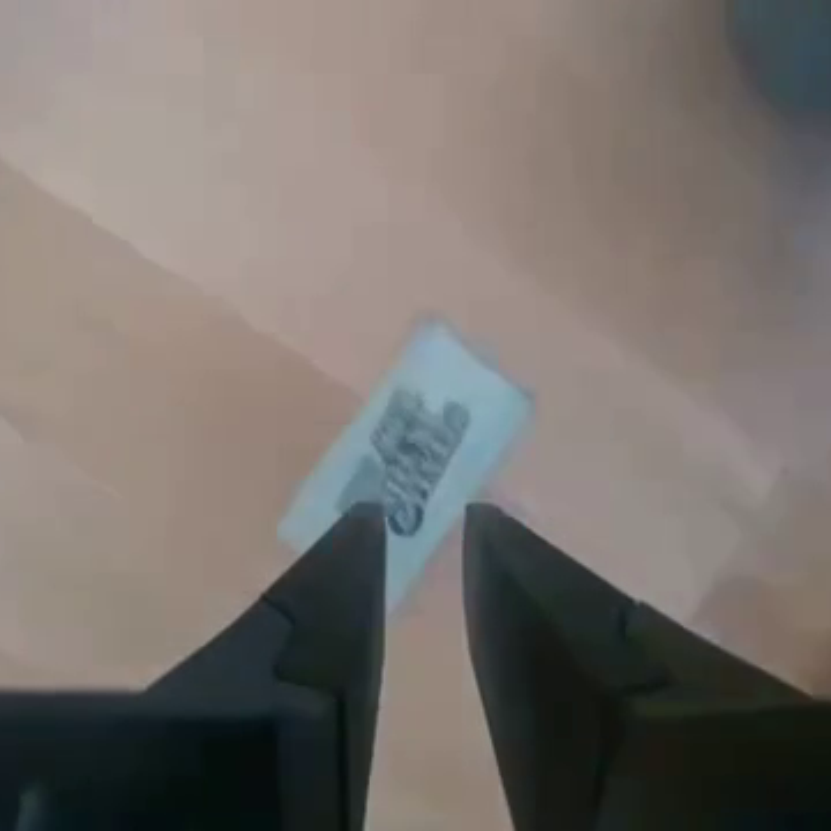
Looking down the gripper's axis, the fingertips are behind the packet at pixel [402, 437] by 7.2 centimetres.
